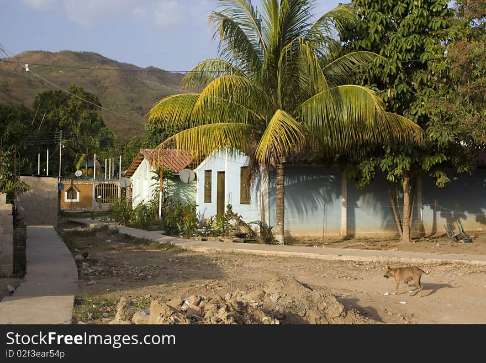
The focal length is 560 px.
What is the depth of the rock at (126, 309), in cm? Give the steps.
Endpoints: (124, 296), (124, 321)
Actual size ≈ 31.7 cm
Size in pixels = 321 - 296 = 25 px
Depth = focal length × actual size / size in pixels = 560 × 31.7 / 25 = 710.1 cm
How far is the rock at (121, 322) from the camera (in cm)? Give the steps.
Endpoints: (109, 322), (132, 322)
Actual size ≈ 27.0 cm
Size in pixels = 132 - 109 = 23 px
Depth = focal length × actual size / size in pixels = 560 × 27.0 / 23 = 657.4 cm
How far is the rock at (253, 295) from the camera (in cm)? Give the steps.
Endpoints: (244, 296), (264, 295)
Actual size ≈ 28.0 cm
Size in pixels = √((264 - 244)² + (296 - 295)²) = 20 px
Depth = focal length × actual size / size in pixels = 560 × 28.0 / 20 = 784.0 cm
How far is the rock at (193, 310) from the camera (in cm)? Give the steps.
Endpoints: (186, 312), (202, 312)
Actual size ≈ 19.8 cm
Size in pixels = 202 - 186 = 16 px
Depth = focal length × actual size / size in pixels = 560 × 19.8 / 16 = 693.0 cm
